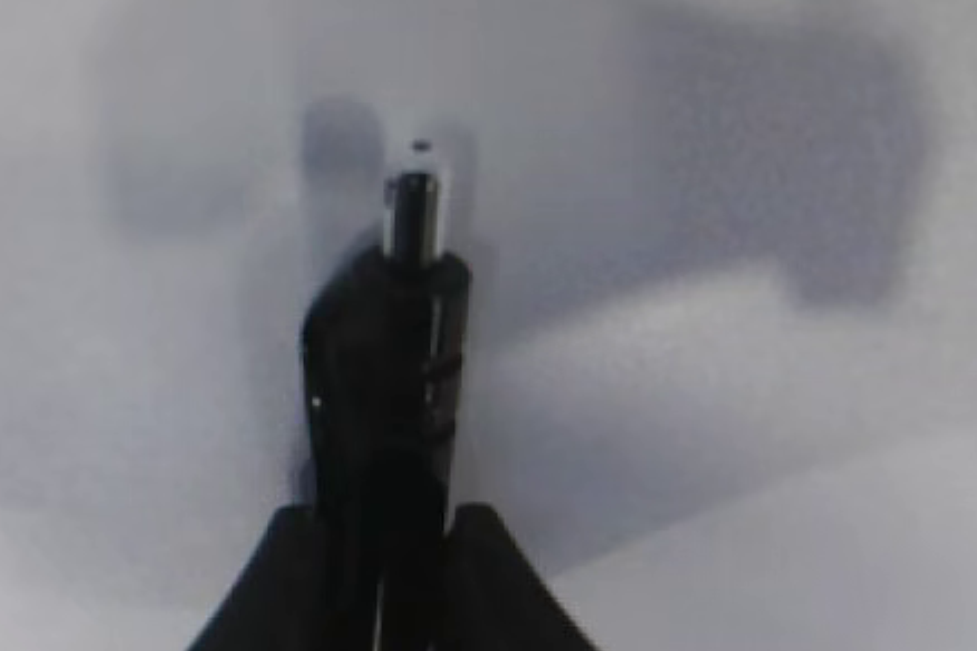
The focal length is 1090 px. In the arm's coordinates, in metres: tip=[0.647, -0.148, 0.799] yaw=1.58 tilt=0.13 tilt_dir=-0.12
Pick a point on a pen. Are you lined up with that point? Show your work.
Pen: at (391, 487)
Spot straight below the gripper: (377, 539)
Offset right in the image: about 0.001 m
Offset up in the image: about 0.014 m
Image right, in the arm's axes = (cos(yaw), sin(yaw)) = (cos(1.58), sin(1.58)) = (-0.009, 1.000)
Image up, in the arm's axes = (-sin(yaw), cos(yaw)) = (-1.000, -0.009)
Move = offset right * image right + offset up * image up = 0.001 * (-0.009, 1.000) + 0.014 * (-1.000, -0.009) = (-0.014, 0.001) m
Goal = tip + move = (0.647, -0.148) + (-0.014, 0.001) = (0.633, -0.147) m
Length of the move = sqrt((-0.014)^2 + 0.001^2) = 0.014 m
Lined up (within 0.02 m)? 0.014 < 0.02, so yes
